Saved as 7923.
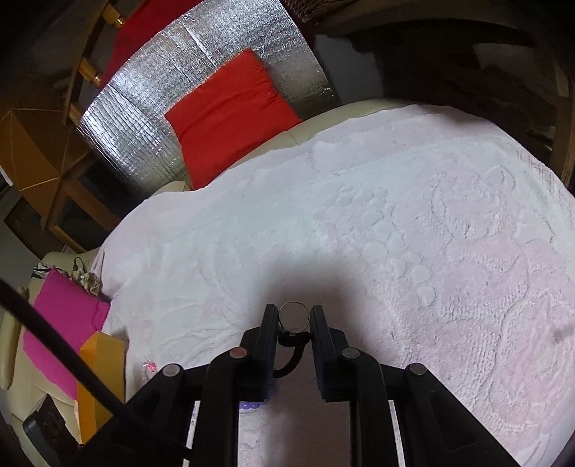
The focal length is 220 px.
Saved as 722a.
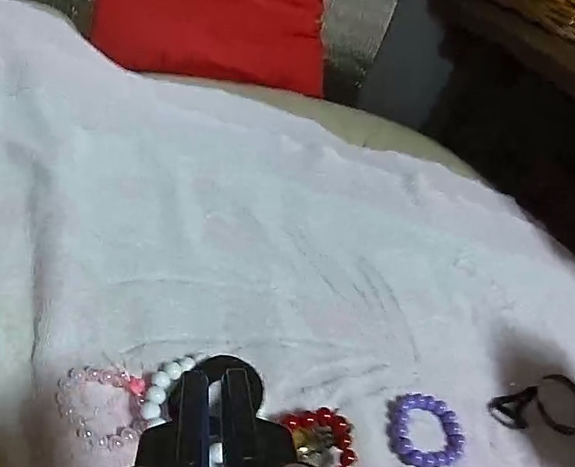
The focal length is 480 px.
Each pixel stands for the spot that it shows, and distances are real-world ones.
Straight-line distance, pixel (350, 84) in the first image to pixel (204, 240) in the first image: 0.812 metres.
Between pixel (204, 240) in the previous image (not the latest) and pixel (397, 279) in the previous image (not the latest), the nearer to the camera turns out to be pixel (397, 279) in the previous image (not the latest).
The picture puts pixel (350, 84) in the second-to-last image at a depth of 0.664 metres.
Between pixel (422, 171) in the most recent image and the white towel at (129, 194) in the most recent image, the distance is 0.374 metres.
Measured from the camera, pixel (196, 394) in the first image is 0.066 metres away.
